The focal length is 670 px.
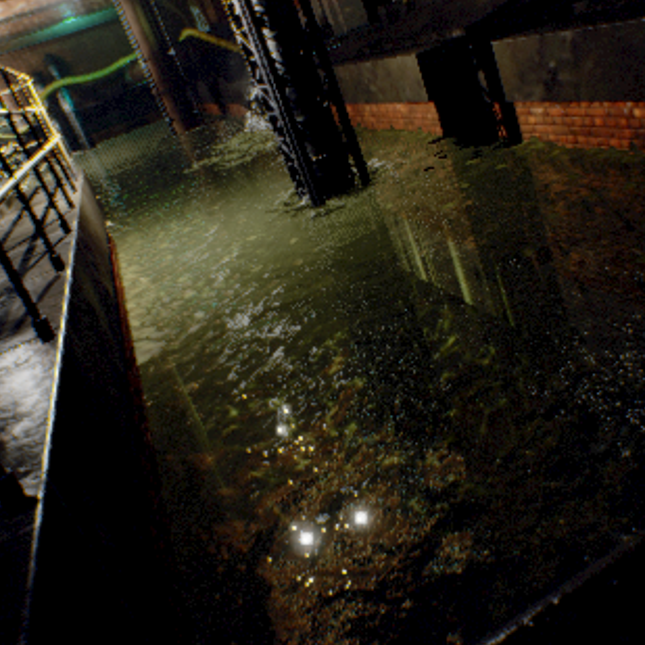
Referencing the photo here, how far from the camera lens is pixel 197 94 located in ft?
96.4

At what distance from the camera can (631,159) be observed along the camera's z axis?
5771 mm

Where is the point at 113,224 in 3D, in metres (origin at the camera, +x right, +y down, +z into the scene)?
(-10.97, -5.33, 36.01)

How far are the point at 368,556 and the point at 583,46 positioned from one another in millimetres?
5934

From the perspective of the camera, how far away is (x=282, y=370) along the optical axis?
1335 centimetres

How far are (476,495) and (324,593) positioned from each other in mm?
2268

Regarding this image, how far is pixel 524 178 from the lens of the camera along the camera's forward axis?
7824 millimetres

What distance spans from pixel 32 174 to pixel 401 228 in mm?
30114

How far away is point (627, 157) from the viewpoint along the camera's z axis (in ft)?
19.2

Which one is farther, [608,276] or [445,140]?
[445,140]

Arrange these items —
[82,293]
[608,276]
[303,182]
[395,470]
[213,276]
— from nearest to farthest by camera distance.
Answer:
1. [82,293]
2. [608,276]
3. [303,182]
4. [395,470]
5. [213,276]

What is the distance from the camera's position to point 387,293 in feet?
29.1

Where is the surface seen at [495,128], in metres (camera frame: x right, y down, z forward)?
(2.15, -2.40, 7.90)

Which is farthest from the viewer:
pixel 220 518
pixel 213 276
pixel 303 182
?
pixel 213 276

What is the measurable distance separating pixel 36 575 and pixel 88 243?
4.42 meters

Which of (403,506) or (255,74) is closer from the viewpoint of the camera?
(255,74)

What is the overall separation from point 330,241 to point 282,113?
5.44 feet

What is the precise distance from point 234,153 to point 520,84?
21010 millimetres

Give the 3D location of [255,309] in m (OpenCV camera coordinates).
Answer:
(-1.65, -0.38, 17.31)

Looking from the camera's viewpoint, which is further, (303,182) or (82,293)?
(303,182)

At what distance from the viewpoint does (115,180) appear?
38017 mm

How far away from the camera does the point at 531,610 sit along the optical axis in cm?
92

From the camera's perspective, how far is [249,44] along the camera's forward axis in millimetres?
7985
